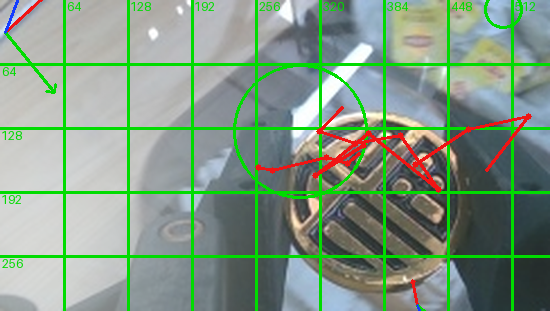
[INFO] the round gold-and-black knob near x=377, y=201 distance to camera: 0.09 m
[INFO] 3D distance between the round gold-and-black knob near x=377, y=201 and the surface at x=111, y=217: 0.17 m
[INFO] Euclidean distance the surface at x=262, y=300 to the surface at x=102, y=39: 0.25 m
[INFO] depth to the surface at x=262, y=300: 0.08 m
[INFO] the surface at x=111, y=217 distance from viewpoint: 0.24 m
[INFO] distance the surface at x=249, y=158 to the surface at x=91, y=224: 0.17 m
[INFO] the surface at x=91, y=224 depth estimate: 0.23 m
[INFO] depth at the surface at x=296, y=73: 0.22 m
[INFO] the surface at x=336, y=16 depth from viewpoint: 0.22 m
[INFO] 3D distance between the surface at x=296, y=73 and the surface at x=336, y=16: 0.03 m
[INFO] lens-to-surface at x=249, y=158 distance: 0.09 m
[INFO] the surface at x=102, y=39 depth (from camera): 0.30 m
